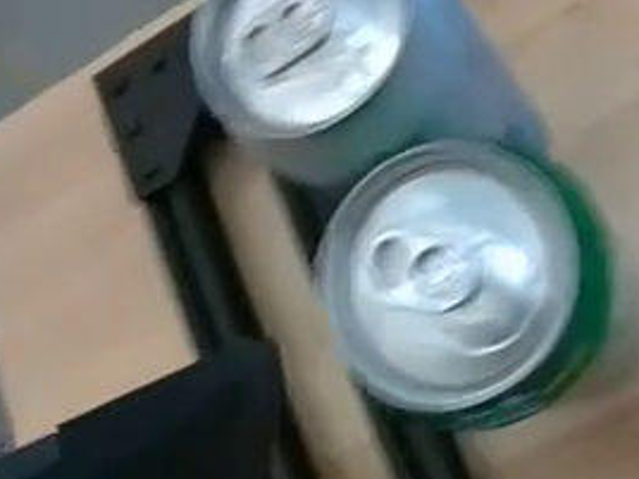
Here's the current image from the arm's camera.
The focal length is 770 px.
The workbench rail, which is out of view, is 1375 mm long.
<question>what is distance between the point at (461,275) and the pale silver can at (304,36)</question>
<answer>Approximately 6.9cm</answer>
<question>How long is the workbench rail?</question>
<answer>The workbench rail is 1375 mm long.</answer>
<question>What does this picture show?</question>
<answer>It shows two drink cans seen from above on a light wooden surface, next to some black parts.</answer>
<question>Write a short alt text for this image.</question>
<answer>Two unopened drink cans beside black hardware on pale wood.</answer>
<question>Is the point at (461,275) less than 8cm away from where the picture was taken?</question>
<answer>No</answer>
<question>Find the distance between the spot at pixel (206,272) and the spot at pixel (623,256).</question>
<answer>Approximately 16.2cm</answer>
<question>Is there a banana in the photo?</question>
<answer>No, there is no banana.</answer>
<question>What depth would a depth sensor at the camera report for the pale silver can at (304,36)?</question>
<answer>Approximately 18.4cm</answer>
